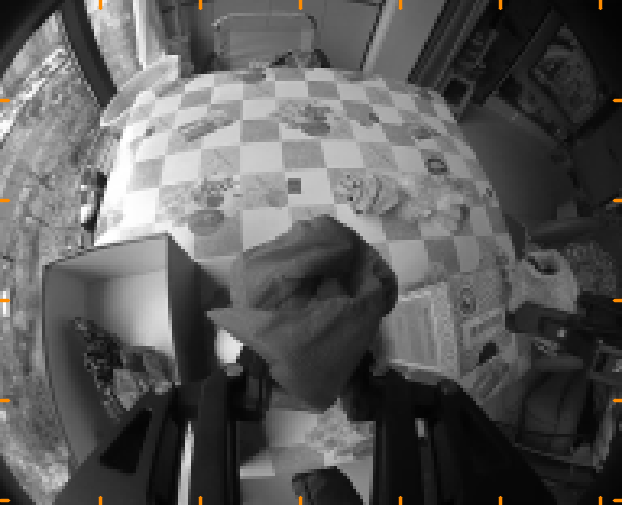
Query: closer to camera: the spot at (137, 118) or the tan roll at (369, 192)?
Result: tan roll at (369, 192)
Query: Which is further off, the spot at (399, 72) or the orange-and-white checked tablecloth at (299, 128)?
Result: spot at (399, 72)
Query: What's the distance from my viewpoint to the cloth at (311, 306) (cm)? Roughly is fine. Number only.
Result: 8
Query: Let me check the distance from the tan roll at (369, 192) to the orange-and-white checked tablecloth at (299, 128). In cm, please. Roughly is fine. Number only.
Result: 18
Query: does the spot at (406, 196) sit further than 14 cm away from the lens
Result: Yes
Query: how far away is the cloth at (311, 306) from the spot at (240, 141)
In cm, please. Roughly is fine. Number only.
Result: 36
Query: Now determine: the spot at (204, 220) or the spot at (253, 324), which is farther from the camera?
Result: spot at (204, 220)
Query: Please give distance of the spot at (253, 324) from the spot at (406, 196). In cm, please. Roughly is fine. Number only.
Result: 32
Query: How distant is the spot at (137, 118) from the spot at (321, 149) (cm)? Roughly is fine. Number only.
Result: 40
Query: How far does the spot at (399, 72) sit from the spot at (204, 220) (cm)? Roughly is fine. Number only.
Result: 148
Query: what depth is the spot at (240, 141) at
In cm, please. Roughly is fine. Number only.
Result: 34
